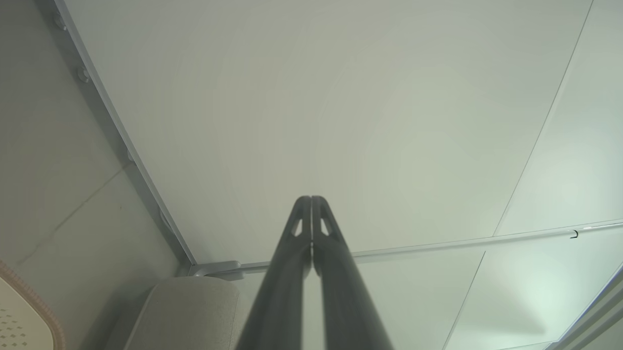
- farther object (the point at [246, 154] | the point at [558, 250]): The point at [558, 250].
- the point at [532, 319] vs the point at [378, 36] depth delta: 761 mm.
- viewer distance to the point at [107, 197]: 660 mm.
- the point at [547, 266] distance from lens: 1050 mm.
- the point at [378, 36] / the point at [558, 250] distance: 1199 mm.
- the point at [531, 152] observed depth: 739 mm.
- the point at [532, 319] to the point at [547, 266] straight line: 556 mm.
